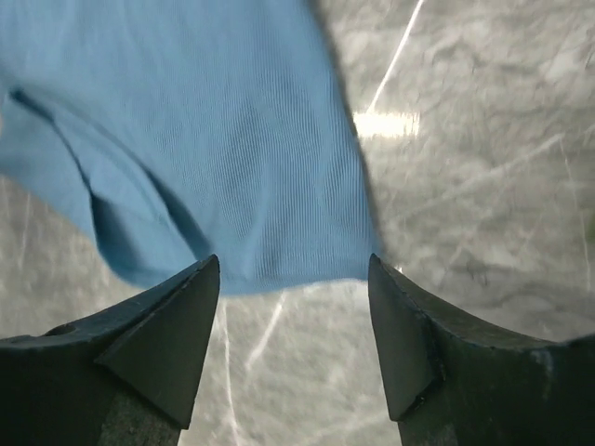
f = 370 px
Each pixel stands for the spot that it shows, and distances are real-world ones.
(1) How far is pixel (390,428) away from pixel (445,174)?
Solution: 146 millimetres
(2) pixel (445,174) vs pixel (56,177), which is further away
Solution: pixel (56,177)
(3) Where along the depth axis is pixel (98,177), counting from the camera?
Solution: 303 millimetres
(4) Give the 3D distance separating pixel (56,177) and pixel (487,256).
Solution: 356 millimetres
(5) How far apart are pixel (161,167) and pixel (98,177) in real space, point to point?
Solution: 76 millimetres
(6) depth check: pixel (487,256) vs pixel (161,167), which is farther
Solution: pixel (161,167)
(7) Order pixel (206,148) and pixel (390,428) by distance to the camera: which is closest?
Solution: pixel (390,428)
